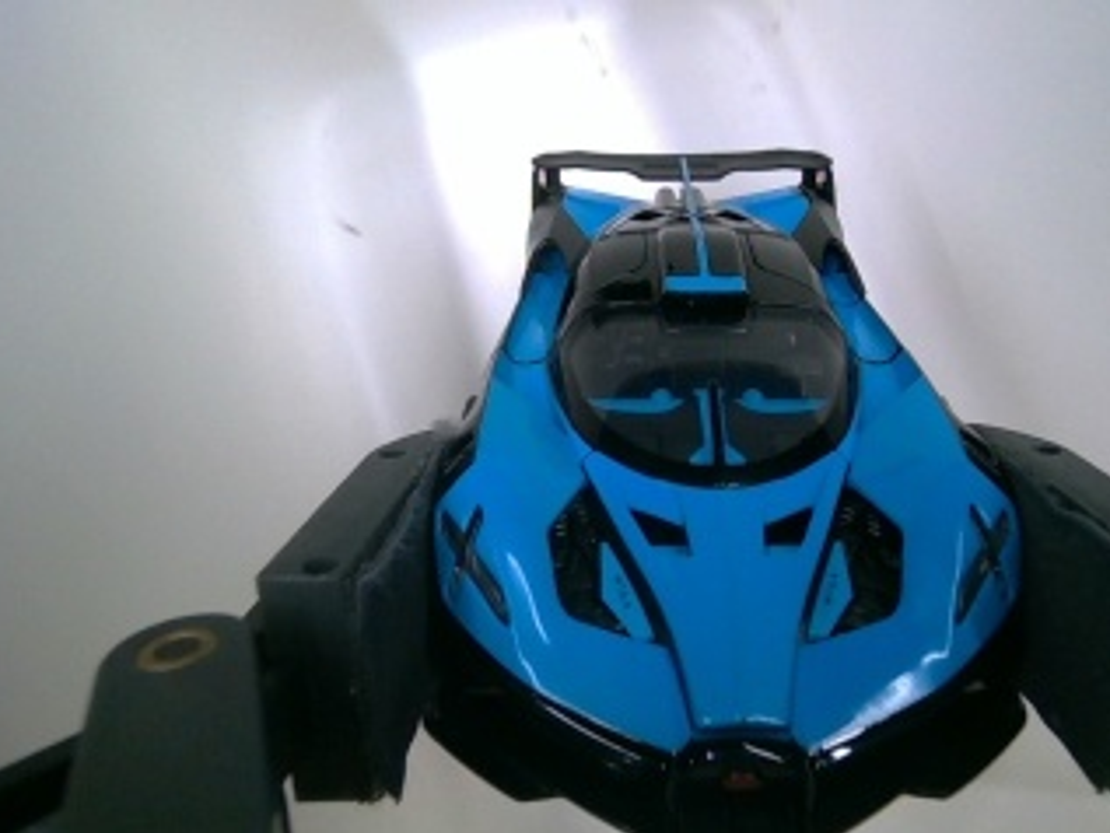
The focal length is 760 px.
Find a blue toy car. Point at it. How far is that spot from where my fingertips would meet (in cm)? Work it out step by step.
Where the fingertips would meet: at (703, 464), depth: about 11.2 cm
Blue toy car: at (730, 537), depth: about 7.6 cm
Forward = object depth - fingertip depth = 7.6 - 11.2 = -3.6 cm
Right of the fingertips: about 0.0 cm
Down from the fingertips: about 0.5 cm
Straight-line distance = sqrt(forward^2 + right^2 + down^2) = sqrt((-3.6)^2 + 0.0^2 + 0.5^2) = 3.6 cm
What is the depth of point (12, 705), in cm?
19.4
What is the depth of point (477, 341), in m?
0.224
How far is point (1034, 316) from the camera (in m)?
0.245
